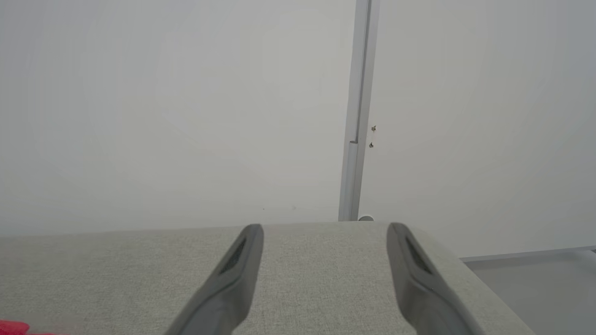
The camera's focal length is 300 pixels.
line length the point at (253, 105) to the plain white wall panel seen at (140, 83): 19.0 centimeters
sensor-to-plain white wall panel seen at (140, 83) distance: 53.9 centimeters
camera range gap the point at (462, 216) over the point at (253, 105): 27.0 centimeters
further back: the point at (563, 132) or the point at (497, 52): The point at (563, 132)
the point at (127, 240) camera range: 42.6 centimeters
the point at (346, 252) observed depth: 41.3 centimeters
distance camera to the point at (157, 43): 52.7 centimeters
